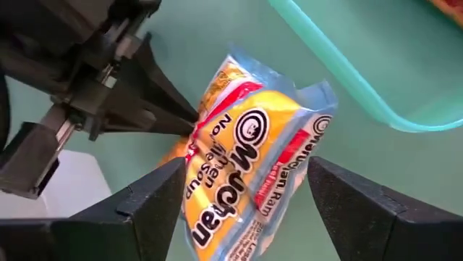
Prompt: How far off is the teal bin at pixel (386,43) from whoever took this picture?
Response: 16.3 cm.

Prompt: If you want to line up with the teal bin, is it a left or a right move?
Response: Right.

Prompt: Where is the teal bin vertically relative to where my hand is pointing, in the wrist camera image?
Response: Up by 5.4 cm.

